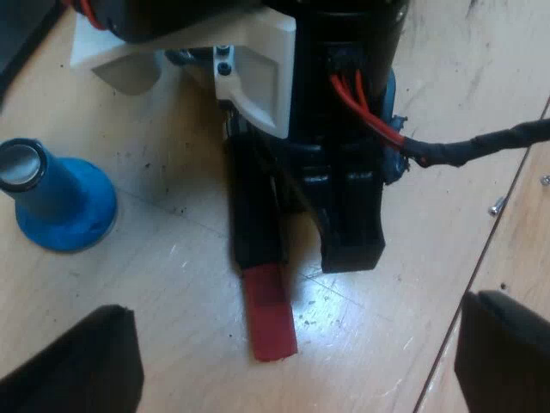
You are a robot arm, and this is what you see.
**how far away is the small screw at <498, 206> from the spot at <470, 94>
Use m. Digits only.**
0.072

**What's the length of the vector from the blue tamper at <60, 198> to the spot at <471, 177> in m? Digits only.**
0.224

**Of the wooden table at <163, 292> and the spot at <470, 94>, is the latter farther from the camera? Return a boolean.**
true

